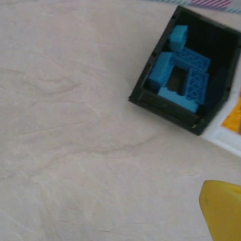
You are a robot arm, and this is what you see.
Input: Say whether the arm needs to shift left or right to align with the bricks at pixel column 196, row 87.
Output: Right
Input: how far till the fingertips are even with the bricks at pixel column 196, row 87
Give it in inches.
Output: 10.6 in
